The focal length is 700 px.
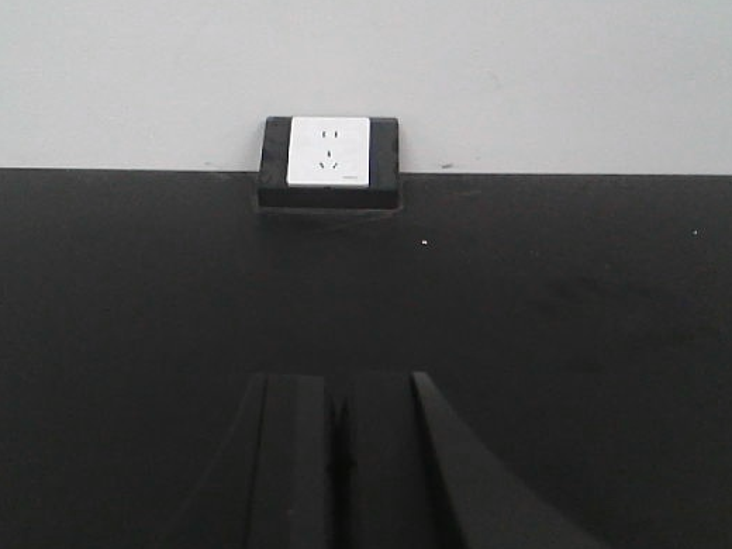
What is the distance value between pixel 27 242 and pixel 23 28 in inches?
9.38

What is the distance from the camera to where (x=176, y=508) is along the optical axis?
1.394 ft

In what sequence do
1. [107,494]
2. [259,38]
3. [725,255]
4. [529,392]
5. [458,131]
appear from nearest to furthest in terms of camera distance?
1. [107,494]
2. [529,392]
3. [725,255]
4. [259,38]
5. [458,131]

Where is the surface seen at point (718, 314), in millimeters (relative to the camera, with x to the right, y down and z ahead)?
(287, 32, 589)

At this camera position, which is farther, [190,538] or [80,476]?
[80,476]

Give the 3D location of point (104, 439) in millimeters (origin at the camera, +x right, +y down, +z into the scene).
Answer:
(-175, 111, 470)

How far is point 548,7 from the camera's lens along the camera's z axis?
703 millimetres

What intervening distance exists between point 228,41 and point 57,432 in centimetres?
43.9

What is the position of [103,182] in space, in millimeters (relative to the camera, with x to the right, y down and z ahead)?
(-298, -105, 780)

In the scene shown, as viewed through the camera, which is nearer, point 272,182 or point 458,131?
point 272,182

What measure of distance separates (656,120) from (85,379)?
630 millimetres

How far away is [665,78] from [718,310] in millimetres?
279

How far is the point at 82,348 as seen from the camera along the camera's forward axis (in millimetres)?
546

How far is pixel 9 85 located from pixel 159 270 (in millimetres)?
317

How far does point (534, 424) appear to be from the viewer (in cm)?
48.9

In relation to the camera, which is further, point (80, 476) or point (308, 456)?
point (80, 476)

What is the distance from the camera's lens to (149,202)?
0.741 meters

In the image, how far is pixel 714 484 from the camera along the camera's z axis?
0.449 metres

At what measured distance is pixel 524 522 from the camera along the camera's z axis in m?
0.080

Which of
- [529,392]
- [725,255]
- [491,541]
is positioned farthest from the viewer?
[725,255]

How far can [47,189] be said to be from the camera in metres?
0.762

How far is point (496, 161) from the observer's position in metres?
0.798

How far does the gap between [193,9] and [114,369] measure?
39.1 centimetres
